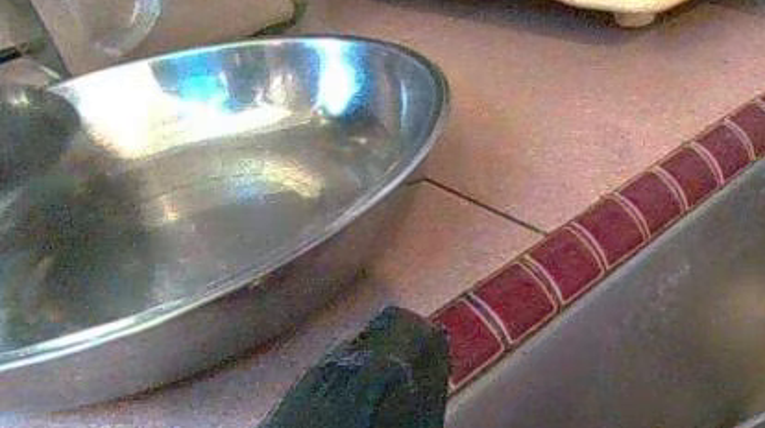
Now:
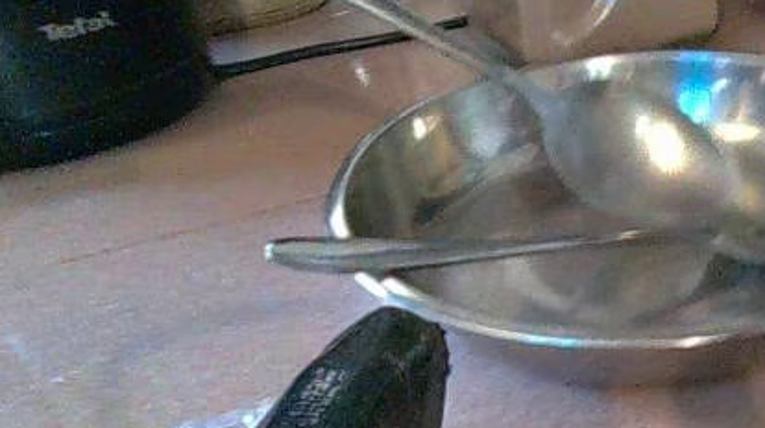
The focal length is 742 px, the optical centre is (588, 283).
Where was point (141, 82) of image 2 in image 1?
out of view
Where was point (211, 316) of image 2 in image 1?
out of view
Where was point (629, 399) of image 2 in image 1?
[148, 413]
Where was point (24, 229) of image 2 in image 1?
out of view
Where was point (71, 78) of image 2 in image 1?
out of view
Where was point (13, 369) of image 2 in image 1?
out of view
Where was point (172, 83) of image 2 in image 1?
out of view
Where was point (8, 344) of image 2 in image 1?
out of view
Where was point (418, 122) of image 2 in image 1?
out of view
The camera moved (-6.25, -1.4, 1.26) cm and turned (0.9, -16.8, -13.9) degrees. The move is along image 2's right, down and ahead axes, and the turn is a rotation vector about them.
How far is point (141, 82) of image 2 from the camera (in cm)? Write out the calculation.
Match in image 1: out of view, so can't triangulate
Estimated depth ≈ 33.7 cm
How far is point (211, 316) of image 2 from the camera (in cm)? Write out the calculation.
Match in image 1: out of view, so can't triangulate
Estimated depth ≈ 22.4 cm
